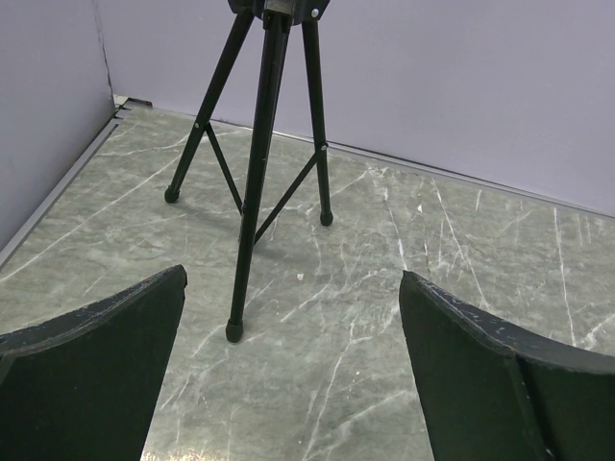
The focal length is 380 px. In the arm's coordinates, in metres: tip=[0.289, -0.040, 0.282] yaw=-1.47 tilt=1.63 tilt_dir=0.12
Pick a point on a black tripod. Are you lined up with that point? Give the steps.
Black tripod: pixel (258, 173)
Where the gripper would land if it went straight down: (233, 446)
Gap right in the picture ≈ -0.018 m (measured parallel to the ground, though from here the point appears right of the landing spot)
Gap up in the picture ≈ 0.161 m
Picture right, in the arm's axes = (cos(yaw), sin(yaw)) = (cos(-1.47), sin(-1.47)) = (0.101, -0.995)
Picture up, in the arm's axes = (-sin(yaw), cos(yaw)) = (0.995, 0.101)
Move = gap right × picture right + gap up × picture up = -0.018 × (0.101, -0.995) + 0.161 × (0.995, 0.101) = (0.158, 0.034) m
Target = tip + move = (0.289, -0.040) + (0.158, 0.034) = (0.447, -0.006) m
Distance to move = √(0.158² + 0.034²) = 0.162 m
Lined up (within 0.02 m)? 0.162 ≥ 0.02, so no
